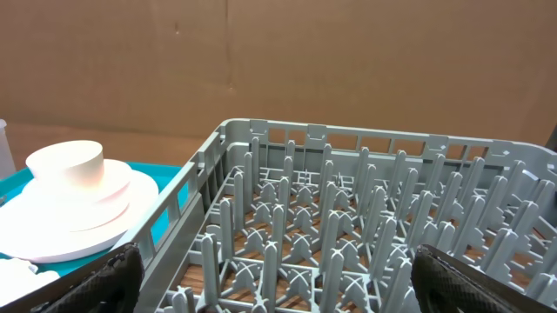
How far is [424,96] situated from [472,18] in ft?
0.485

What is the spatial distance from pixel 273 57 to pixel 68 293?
53.9 centimetres

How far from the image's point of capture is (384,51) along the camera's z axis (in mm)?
524

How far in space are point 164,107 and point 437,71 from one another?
0.561 meters

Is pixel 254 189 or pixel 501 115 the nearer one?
pixel 254 189

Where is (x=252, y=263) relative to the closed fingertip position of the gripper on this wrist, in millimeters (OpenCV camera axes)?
(-25, 82, 209)

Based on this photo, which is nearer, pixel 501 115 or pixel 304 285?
pixel 304 285

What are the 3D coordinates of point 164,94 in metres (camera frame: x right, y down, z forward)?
(-0.243, -0.132, 0.611)

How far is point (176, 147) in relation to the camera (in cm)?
59.5

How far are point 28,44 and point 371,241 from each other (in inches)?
30.46

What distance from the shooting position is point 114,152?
56.3cm

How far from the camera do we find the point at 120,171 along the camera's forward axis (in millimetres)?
384

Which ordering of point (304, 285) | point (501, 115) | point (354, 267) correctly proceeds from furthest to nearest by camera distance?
point (501, 115) > point (354, 267) > point (304, 285)

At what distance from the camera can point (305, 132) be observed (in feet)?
1.480

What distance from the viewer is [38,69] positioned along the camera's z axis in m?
0.622

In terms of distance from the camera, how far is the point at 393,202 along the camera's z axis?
0.419m

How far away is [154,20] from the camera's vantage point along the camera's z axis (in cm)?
54.6

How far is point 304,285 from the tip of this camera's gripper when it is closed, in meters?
0.198

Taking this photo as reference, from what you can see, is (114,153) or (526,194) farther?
(114,153)

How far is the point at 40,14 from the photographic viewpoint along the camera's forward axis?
1.863 ft

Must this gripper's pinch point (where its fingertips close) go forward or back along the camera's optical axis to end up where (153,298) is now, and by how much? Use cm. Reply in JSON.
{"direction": "forward", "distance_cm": 14.9}

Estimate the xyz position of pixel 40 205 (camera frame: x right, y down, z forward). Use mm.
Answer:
(-275, 59, 326)

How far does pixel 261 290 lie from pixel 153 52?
0.512 metres

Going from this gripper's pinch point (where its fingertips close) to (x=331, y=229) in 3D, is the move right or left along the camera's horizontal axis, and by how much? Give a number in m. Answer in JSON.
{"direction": "right", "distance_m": 0.054}

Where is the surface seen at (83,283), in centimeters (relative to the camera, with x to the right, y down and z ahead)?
(-4.6, 3.1, 6.8)

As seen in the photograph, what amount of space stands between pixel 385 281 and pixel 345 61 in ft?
1.313

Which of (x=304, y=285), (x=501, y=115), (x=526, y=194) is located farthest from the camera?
(x=501, y=115)
